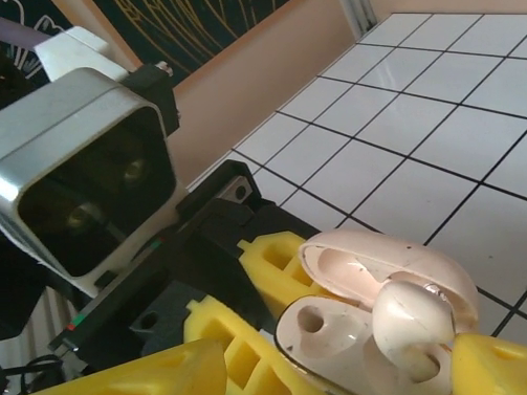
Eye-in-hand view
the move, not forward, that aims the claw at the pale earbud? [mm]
Right 17 mm; up 8 mm.
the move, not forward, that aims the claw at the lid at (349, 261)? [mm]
Right 4 mm; up 5 mm.
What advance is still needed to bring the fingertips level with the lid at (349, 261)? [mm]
Approximately 31 mm.
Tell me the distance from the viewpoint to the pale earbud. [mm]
Approximately 94 mm.
